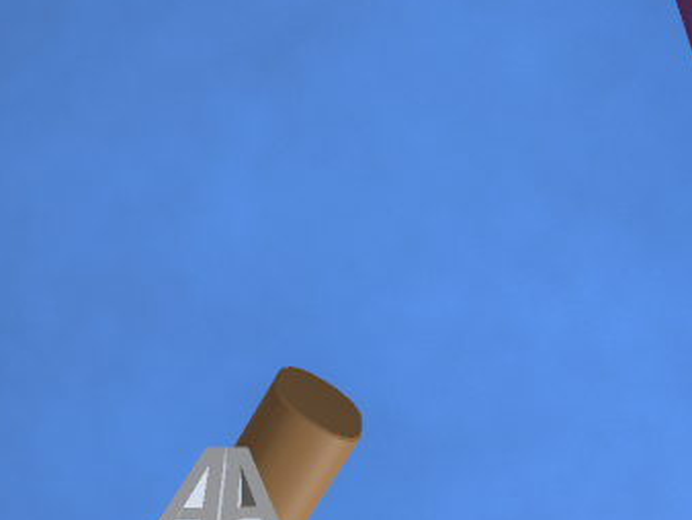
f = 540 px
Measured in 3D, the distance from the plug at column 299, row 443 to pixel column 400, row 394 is 4 cm.
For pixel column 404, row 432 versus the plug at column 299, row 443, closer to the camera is the plug at column 299, row 443.
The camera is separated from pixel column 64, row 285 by 18 cm.
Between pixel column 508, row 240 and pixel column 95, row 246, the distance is 13 cm.
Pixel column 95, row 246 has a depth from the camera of 17 cm.
